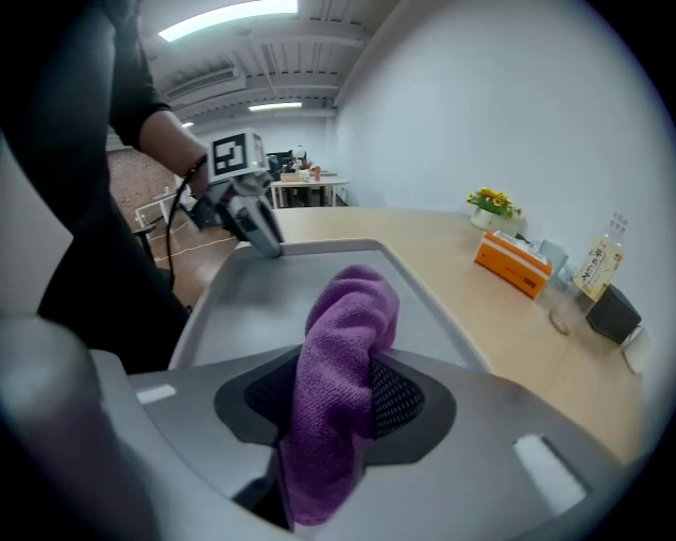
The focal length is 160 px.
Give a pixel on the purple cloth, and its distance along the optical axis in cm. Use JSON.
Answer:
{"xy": [341, 372], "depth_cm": 7.7}

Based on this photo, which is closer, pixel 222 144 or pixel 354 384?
pixel 354 384

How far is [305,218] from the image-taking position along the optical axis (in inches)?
18.42

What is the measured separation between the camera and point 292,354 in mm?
85

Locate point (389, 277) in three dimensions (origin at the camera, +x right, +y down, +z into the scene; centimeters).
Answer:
(7.2, 1.1, 21.8)

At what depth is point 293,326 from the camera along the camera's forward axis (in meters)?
0.154

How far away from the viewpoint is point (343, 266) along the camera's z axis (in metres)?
0.240

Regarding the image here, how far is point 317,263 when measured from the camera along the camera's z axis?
24.6 cm

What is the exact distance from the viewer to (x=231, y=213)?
200mm

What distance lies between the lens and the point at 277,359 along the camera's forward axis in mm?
78

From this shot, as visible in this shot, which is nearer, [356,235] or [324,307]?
[324,307]

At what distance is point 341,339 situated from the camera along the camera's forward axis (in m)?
0.084

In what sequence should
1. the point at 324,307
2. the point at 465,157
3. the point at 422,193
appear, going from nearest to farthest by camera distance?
the point at 324,307 → the point at 465,157 → the point at 422,193

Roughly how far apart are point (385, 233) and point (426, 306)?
0.855 feet

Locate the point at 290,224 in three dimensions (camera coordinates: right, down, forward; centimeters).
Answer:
(-13.0, -12.6, 42.1)

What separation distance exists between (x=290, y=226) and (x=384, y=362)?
0.398 m

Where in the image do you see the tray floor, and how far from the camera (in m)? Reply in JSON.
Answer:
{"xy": [269, 298], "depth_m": 0.183}

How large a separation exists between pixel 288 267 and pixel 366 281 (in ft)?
0.517

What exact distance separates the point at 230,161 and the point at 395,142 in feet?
5.340
